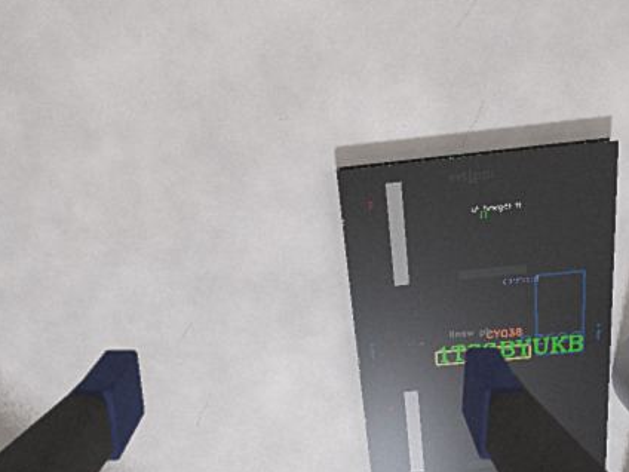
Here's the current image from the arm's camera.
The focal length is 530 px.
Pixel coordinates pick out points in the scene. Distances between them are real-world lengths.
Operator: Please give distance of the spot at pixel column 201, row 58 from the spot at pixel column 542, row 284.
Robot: distance from the spot at pixel column 201, row 58 to the spot at pixel column 542, row 284 is roughly 25.7 centimetres
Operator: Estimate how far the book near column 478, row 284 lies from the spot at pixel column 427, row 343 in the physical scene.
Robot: The Euclidean distance from the spot at pixel column 427, row 343 to the book near column 478, row 284 measures 5.3 centimetres.
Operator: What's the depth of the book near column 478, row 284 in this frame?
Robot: The book near column 478, row 284 has a depth from the camera of 34.1 centimetres.
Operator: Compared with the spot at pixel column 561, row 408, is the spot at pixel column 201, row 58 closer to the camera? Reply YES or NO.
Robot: YES
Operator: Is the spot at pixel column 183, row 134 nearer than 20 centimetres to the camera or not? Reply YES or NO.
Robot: NO
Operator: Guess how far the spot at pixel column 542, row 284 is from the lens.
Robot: The estimated depth of the spot at pixel column 542, row 284 from the camera is 33.9 centimetres.
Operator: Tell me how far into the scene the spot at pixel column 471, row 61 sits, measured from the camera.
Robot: The distance from the camera to the spot at pixel column 471, row 61 comes out to 30.8 centimetres.
